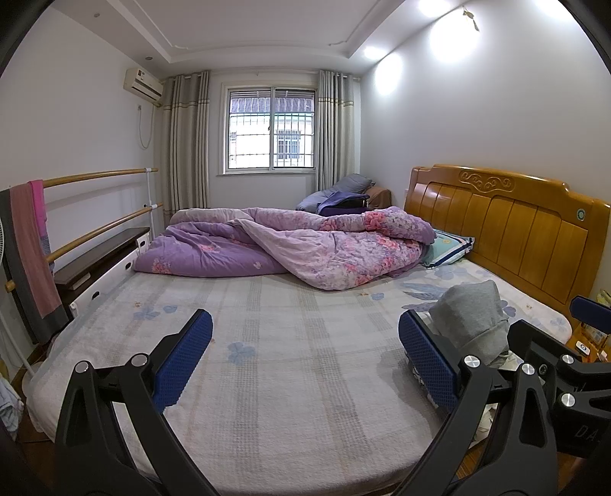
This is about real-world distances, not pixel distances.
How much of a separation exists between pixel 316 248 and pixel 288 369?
25.52 inches

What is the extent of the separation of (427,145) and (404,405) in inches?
82.50

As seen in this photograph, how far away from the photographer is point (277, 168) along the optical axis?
3.522 metres

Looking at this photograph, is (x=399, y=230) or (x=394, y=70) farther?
(x=394, y=70)

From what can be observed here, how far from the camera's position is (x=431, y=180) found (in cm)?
168.6

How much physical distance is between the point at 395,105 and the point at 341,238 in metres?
2.102

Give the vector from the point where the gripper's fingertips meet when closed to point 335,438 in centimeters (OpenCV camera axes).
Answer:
(5.4, 32.5, 19.9)

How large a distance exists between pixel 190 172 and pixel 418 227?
3.237 m

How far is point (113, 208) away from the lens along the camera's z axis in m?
2.007

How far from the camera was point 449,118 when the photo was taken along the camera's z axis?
1.409m

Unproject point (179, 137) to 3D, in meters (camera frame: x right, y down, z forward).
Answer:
(-1.967, -1.719, 2.857)

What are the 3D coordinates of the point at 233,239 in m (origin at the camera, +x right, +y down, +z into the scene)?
(-0.423, -0.059, 1.284)

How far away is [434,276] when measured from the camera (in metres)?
1.057

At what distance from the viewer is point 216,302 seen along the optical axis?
82.3cm

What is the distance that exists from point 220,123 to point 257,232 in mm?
2815

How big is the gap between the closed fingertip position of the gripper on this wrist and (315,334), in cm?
57.6

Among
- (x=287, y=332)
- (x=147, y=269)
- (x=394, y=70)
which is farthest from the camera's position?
(x=394, y=70)

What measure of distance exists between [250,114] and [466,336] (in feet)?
12.559

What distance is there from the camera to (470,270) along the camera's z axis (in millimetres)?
1107

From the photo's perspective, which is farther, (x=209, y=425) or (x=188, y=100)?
(x=188, y=100)

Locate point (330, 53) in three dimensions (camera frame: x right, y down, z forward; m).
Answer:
(0.306, -2.641, 2.280)

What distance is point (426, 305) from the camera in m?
0.798

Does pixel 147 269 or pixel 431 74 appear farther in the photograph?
pixel 431 74

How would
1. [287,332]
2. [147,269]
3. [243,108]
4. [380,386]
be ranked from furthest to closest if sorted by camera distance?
1. [243,108]
2. [147,269]
3. [287,332]
4. [380,386]

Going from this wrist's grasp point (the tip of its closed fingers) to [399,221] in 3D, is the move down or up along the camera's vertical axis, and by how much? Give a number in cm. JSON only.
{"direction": "up", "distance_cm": 19.1}

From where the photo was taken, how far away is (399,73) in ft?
6.387

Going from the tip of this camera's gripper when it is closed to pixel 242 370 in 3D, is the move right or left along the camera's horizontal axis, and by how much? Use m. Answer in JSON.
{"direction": "left", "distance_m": 0.160}
